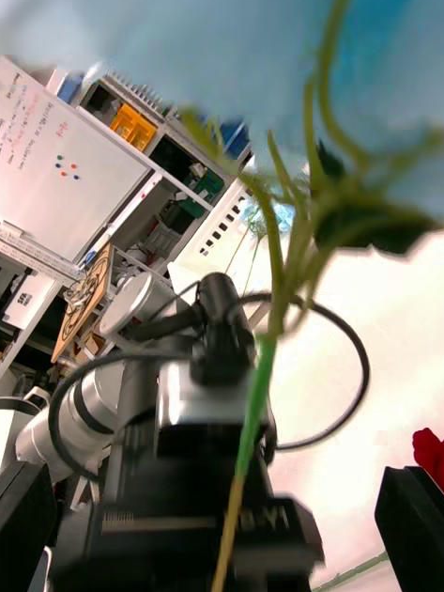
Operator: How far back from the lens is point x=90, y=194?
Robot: About 2.33 meters.
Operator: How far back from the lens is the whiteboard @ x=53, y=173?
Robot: About 2.20 meters.
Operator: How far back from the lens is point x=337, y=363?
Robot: About 0.50 meters.
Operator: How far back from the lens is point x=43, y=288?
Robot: About 3.07 meters.
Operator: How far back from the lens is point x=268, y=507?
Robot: About 0.16 meters.
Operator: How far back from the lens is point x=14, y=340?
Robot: About 3.23 meters.
